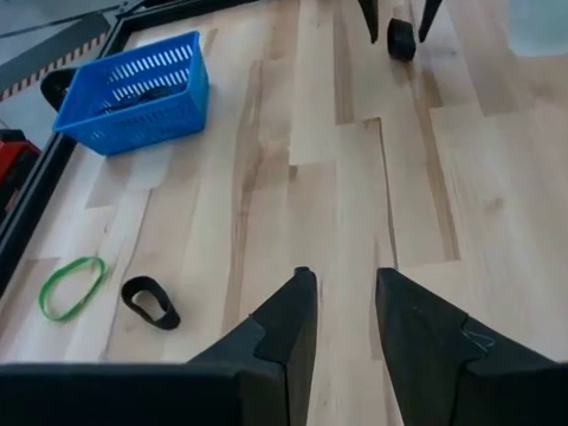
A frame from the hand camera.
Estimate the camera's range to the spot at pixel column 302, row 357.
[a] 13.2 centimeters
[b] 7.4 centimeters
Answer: b
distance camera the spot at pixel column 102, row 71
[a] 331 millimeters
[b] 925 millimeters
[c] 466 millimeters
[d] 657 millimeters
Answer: c
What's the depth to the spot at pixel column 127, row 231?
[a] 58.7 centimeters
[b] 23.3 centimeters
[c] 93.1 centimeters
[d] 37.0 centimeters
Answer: d
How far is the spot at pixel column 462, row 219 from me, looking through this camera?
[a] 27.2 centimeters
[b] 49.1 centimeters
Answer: a
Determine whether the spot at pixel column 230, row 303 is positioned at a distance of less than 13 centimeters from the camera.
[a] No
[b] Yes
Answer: a
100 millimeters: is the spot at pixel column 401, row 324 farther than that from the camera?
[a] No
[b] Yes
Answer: a
